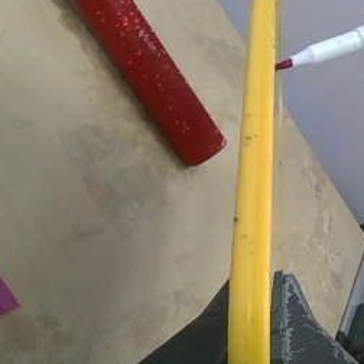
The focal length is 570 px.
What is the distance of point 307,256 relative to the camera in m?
0.588

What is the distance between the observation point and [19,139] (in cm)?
37.5

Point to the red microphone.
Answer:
(139, 58)

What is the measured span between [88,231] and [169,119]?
0.442 ft

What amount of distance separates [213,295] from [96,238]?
0.111 m

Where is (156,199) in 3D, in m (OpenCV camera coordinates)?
(-0.018, 0.014, 0.444)

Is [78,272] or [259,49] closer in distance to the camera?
[259,49]

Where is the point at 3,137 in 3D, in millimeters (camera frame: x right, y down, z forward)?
(-104, -26, 366)

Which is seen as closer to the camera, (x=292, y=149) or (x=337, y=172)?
(x=292, y=149)

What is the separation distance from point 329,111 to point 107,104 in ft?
1.235

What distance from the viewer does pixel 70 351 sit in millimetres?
328

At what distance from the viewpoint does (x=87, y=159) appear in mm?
409

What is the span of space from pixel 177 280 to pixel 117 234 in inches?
2.27

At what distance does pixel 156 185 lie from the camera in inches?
17.81

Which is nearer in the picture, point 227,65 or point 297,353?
point 297,353

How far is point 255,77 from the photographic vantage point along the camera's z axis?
0.362ft

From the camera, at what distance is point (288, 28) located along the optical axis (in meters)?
0.716

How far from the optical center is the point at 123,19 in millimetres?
460
